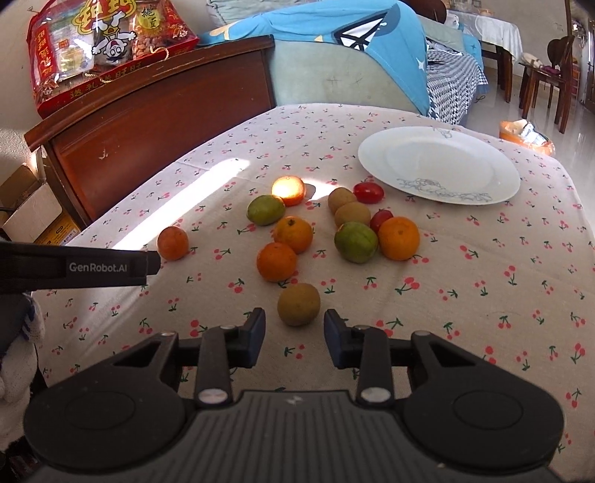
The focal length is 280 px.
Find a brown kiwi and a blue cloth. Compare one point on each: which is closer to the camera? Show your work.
Brown kiwi: pixel (298, 304), depth ≈ 16.9 cm
Blue cloth: pixel (334, 40), depth ≈ 39.3 cm
Compare the depths: 16.9 < 39.3
Closer: brown kiwi
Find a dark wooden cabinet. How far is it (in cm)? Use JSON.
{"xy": [156, 123], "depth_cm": 36.5}
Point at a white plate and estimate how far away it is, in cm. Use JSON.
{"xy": [439, 163], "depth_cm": 29.6}
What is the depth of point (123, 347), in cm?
17.8
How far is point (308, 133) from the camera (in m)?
0.411
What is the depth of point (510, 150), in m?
0.316
